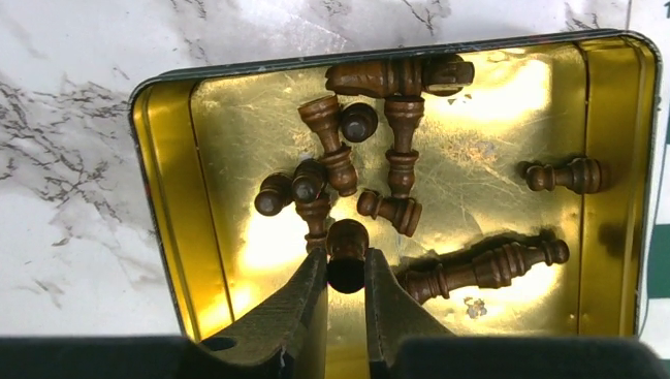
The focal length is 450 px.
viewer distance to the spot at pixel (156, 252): 0.22 m
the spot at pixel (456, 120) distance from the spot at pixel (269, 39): 0.09 m
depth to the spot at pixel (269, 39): 0.19 m
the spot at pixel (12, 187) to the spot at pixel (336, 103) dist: 0.16 m
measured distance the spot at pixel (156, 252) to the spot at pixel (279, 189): 0.08 m
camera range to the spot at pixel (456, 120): 0.19 m
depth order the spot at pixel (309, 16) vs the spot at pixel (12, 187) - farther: The spot at pixel (12, 187)
